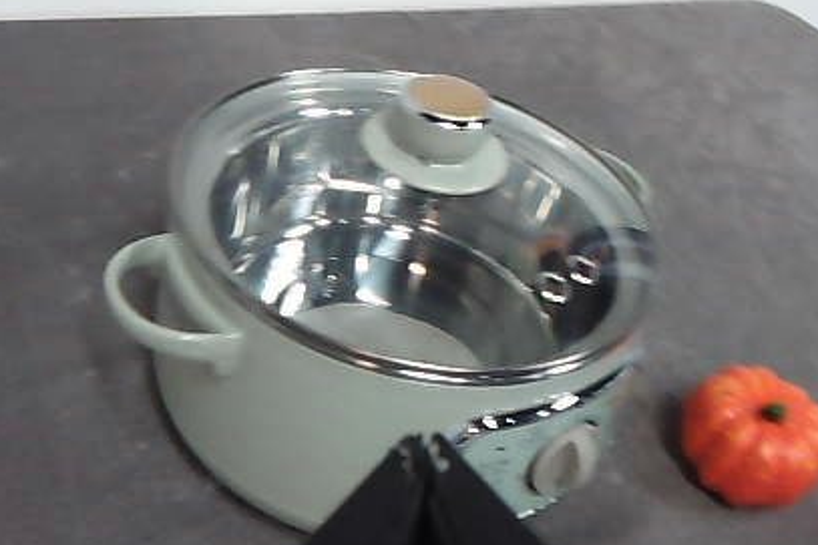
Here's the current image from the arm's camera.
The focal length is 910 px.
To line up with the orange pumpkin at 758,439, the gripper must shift right.
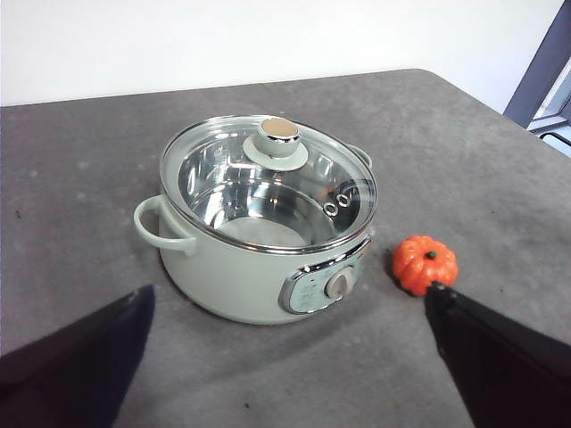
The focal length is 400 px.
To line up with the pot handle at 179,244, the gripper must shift left.
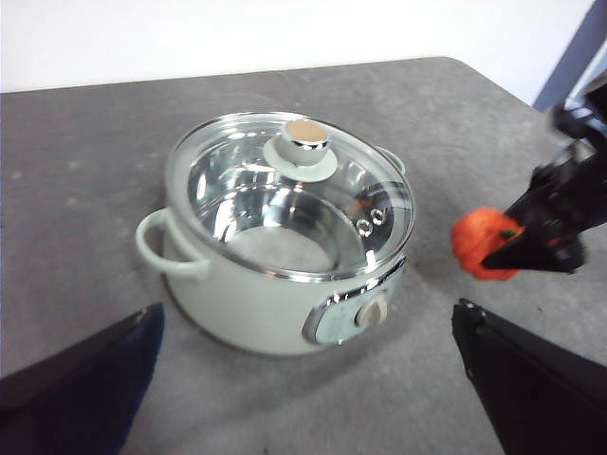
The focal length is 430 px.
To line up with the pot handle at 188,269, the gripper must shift left.
